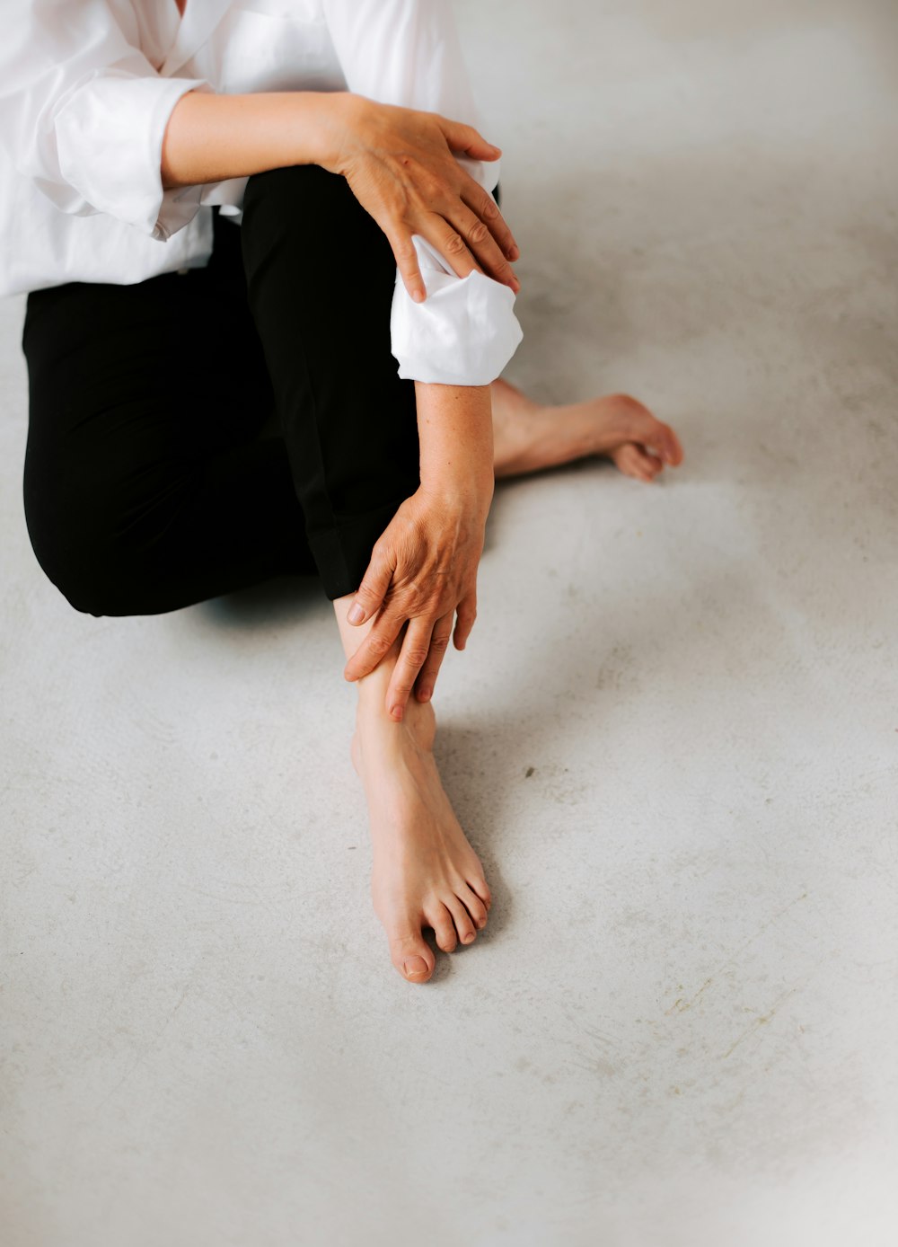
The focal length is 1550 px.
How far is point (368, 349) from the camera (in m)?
1.368
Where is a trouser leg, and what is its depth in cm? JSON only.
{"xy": [330, 360], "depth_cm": 135.7}
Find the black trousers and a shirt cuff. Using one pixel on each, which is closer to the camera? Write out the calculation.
Black trousers: pixel (206, 409), depth ~ 157.3 cm
Shirt cuff: pixel (125, 148), depth ~ 132.1 cm
Depths: 132.1 < 157.3
Closer to the camera: shirt cuff
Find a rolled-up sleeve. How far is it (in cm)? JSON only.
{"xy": [453, 325], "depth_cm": 131.6}
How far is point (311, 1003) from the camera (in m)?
1.369
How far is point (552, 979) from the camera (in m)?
1.374
